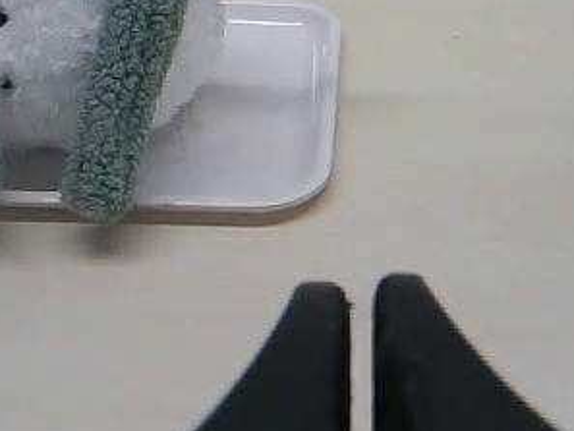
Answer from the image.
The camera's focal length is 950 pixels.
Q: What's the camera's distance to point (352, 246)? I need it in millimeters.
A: Its depth is about 409 mm.
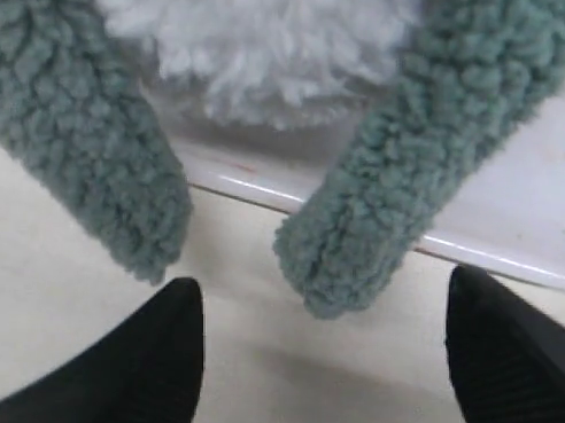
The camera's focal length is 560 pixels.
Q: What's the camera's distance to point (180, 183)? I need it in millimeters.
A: Its depth is about 132 mm.
